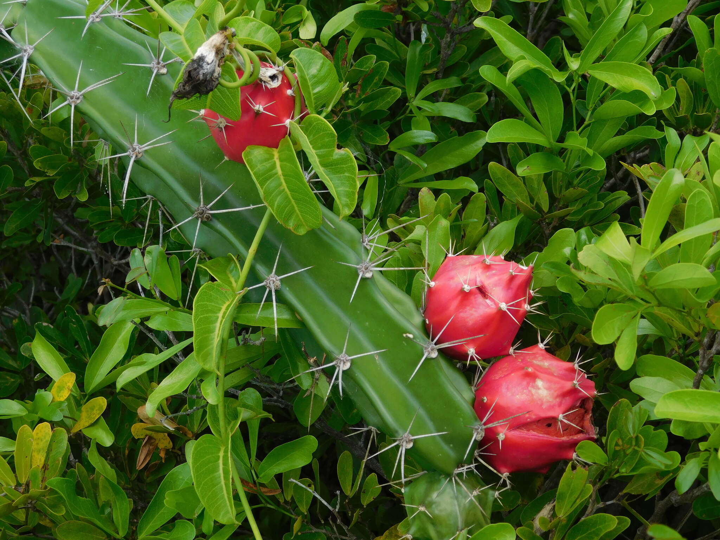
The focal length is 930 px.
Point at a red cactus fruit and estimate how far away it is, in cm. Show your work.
Pixel: (533, 411)
Endpoints: (492, 466), (569, 362)
Size in pixels = √((569 − 492)² + (466 − 362)²) = 129 px
Physical size ≈ 5.3 cm
Depth = focal length × physical size ÷ size in pixels = 930 × 5.3 ÷ 129 = 38.2 cm
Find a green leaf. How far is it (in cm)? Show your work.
Pixel: (329, 160)
Endpoints: (309, 116), (352, 210)
Size in pixels = √((352 − 309)² + (210 − 116)²) = 103 px
Physical size ≈ 4.0 cm
Depth = focal length × physical size ÷ size in pixels = 930 × 4.0 ÷ 103 = 36.1 cm
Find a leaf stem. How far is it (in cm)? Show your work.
Pixel: (254, 248)
Endpoints: (238, 288), (269, 209)
Size in pixels = √((269 − 238)² + (288 − 209)²) = 85 px
Physical size ≈ 3.5 cm
Depth = focal length × physical size ÷ size in pixels = 930 × 3.5 ÷ 85 = 38.3 cm
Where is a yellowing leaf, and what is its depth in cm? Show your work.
Pixel: (40, 443)
Endpoints: (37, 465), (44, 422)
Size in pixels = √((44 − 37)² + (465 − 422)²) = 44 px
Physical size ≈ 1.9 cm
Depth = focal length × physical size ÷ size in pixels = 930 × 1.9 ÷ 44 = 40.2 cm
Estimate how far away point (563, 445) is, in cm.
38.2
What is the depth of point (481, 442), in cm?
39.5
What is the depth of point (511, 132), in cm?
40.6
